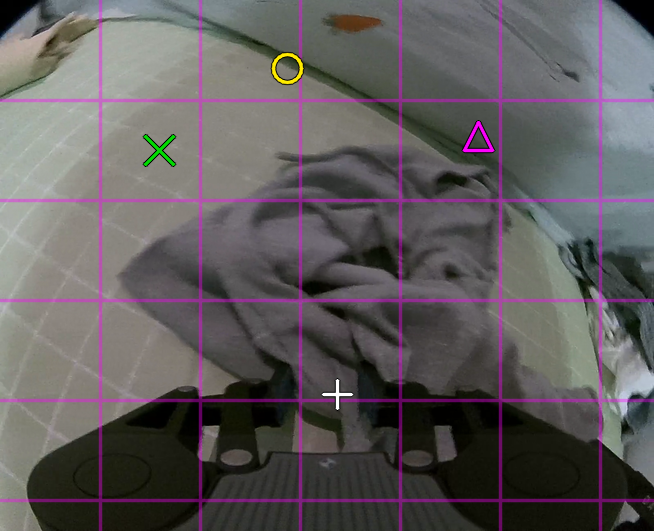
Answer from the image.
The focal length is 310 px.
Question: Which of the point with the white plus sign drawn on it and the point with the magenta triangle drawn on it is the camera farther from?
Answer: the point with the magenta triangle drawn on it

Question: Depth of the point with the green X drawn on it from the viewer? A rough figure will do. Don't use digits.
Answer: twenty-two centimetres

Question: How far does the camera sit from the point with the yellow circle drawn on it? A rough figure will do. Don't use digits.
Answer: thirty-four centimetres

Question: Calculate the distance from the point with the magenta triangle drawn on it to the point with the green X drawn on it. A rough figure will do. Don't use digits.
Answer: forty-one centimetres

